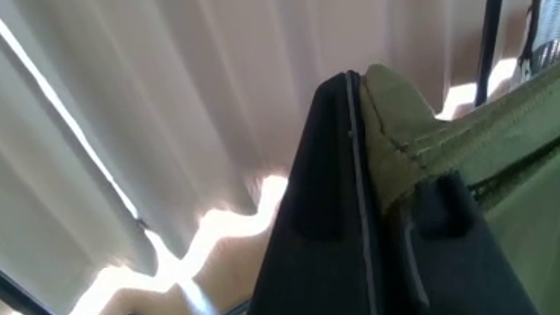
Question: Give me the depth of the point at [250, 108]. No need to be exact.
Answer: 986 millimeters

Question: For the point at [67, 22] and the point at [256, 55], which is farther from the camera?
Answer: the point at [256, 55]

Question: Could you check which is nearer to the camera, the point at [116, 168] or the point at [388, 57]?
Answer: the point at [116, 168]

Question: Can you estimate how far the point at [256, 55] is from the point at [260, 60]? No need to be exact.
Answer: 16 millimeters

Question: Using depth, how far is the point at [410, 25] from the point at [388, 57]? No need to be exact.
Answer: 83 millimeters

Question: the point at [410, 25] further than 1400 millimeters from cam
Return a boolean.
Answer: false

